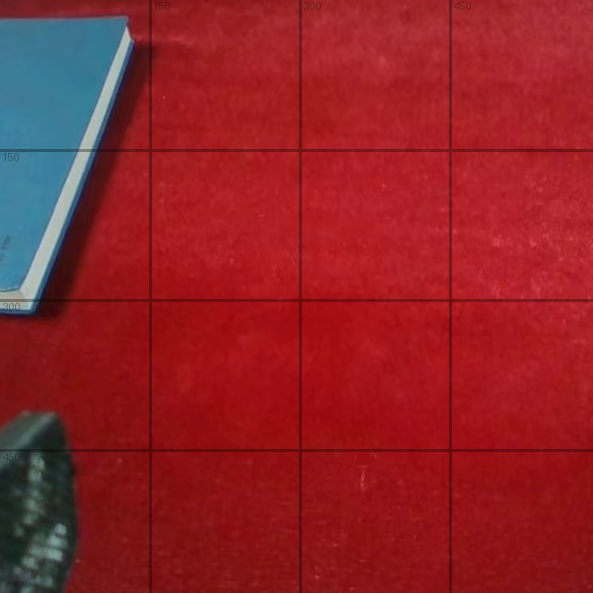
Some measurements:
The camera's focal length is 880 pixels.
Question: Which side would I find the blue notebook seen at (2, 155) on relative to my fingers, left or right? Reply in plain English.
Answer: That's left.

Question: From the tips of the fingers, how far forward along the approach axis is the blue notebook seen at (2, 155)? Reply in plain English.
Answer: The blue notebook seen at (2, 155) is 14.2 inches ahead.

